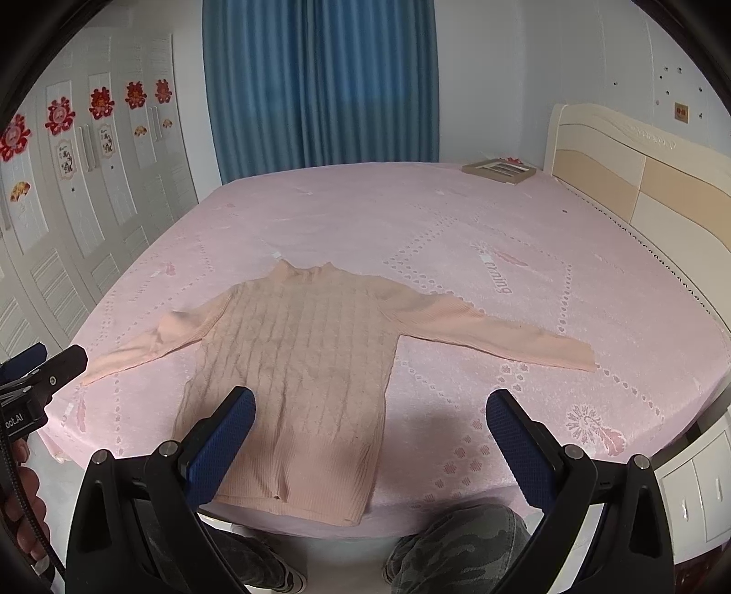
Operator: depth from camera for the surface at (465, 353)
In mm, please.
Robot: 457 millimetres
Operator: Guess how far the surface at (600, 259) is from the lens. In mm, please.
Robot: 690 millimetres
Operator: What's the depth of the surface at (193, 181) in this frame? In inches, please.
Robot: 80.8 inches
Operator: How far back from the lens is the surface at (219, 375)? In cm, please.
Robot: 42.3 centimetres
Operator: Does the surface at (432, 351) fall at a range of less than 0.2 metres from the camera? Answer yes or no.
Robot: no
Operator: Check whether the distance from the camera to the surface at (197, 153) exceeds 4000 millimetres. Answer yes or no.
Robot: no
